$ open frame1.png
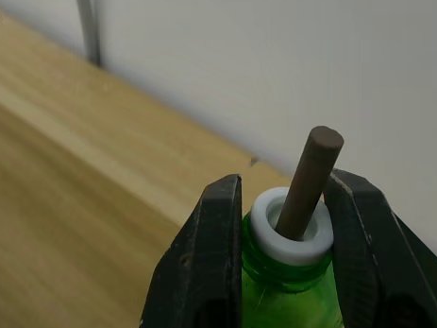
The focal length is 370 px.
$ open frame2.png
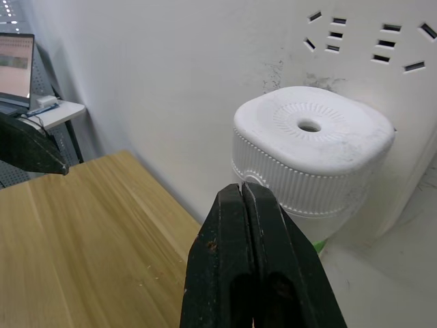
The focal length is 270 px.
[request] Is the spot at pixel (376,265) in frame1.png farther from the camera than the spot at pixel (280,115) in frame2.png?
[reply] no
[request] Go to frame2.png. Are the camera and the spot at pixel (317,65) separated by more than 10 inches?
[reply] no
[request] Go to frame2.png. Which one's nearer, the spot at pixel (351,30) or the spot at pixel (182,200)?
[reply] the spot at pixel (351,30)
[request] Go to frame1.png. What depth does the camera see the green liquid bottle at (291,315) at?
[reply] 3.6 inches
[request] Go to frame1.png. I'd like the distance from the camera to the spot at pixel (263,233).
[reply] 3.3 inches
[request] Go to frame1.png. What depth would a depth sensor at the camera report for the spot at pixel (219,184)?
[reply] 3.5 inches
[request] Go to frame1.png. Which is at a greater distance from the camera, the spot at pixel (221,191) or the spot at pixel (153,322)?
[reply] the spot at pixel (221,191)
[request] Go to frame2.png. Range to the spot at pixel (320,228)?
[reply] 3.9 inches
